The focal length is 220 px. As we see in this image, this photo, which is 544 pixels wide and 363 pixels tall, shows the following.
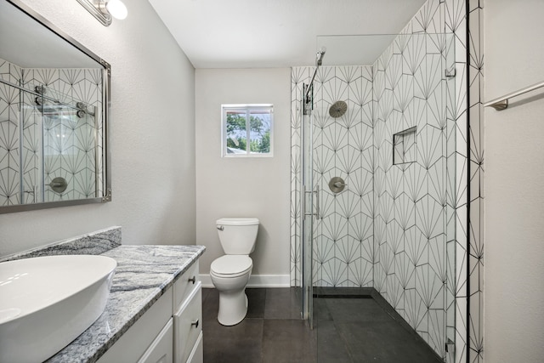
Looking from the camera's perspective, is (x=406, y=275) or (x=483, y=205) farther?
(x=406, y=275)

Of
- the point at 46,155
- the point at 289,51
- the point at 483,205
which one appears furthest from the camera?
the point at 289,51

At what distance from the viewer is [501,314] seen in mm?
1155

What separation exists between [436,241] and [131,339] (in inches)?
65.0

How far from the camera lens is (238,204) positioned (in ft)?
8.25

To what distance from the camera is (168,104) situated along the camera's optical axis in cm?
187

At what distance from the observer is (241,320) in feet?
6.14

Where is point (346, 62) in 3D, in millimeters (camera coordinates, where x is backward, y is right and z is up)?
(-1676, 563, 901)

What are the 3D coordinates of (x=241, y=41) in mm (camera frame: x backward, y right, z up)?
(-2014, -274, 1276)

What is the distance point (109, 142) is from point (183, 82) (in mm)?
1268

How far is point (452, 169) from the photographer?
1.34 metres

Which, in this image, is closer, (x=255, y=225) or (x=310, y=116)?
(x=310, y=116)

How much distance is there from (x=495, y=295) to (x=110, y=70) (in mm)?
2389

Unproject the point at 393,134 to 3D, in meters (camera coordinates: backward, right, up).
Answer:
(-1.63, 0.89, 0.34)

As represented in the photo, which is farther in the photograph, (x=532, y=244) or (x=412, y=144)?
(x=412, y=144)

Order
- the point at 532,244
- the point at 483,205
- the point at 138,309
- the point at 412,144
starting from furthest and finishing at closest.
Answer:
the point at 412,144 > the point at 483,205 > the point at 532,244 > the point at 138,309

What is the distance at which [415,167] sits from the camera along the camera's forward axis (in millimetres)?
1540

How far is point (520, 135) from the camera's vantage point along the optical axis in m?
1.05

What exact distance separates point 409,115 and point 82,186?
1.97m

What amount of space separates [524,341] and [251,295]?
1.94 meters

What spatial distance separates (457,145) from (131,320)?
1738 millimetres

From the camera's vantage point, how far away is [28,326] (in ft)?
1.21

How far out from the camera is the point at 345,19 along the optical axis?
1.75 meters
